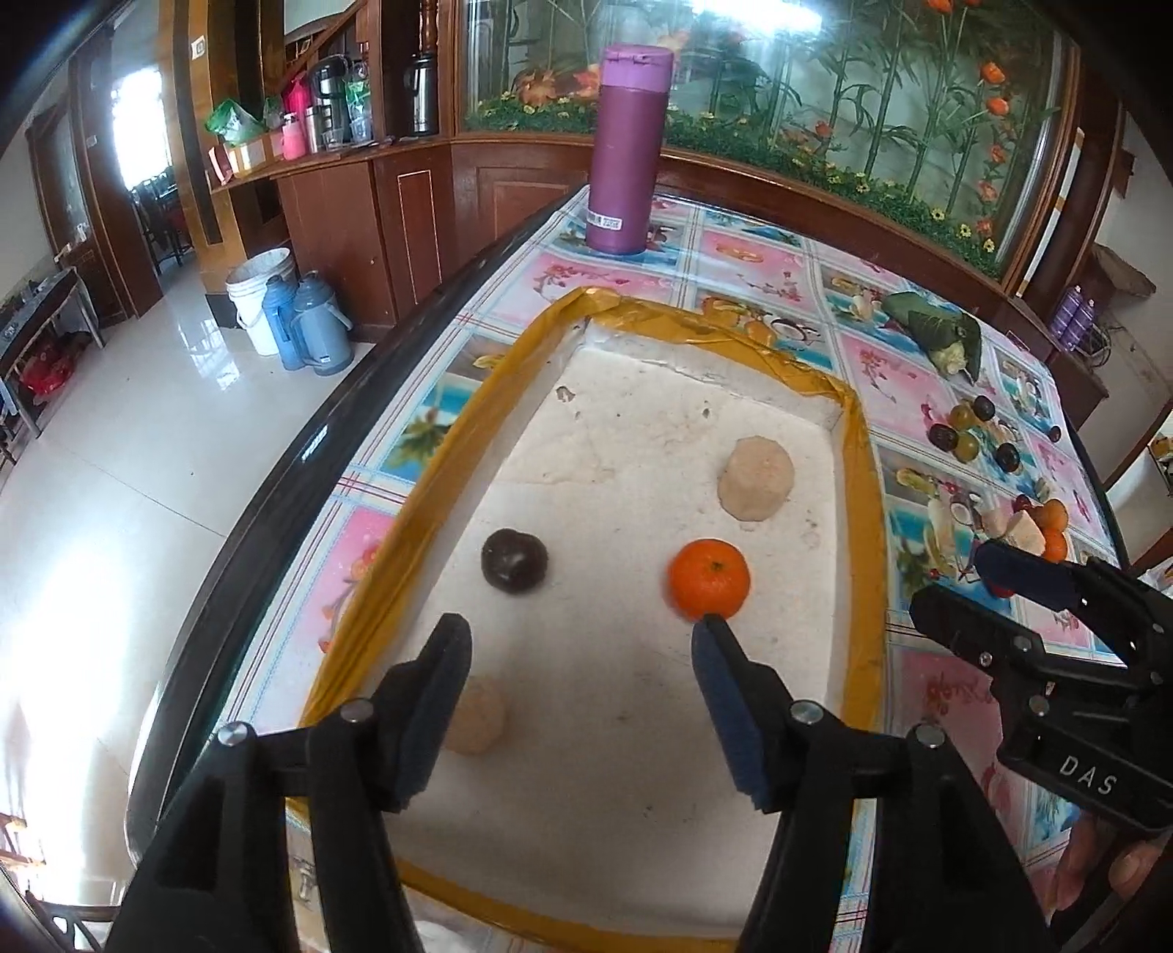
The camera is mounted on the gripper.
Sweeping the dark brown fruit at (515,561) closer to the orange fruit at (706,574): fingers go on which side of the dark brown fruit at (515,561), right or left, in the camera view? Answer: Left
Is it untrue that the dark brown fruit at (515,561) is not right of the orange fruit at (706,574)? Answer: No
